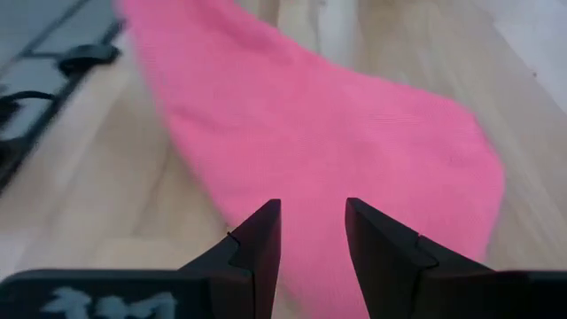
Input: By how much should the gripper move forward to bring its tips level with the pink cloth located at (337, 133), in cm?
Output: 11.1
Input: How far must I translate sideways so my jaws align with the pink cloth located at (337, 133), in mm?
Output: 29 to the right
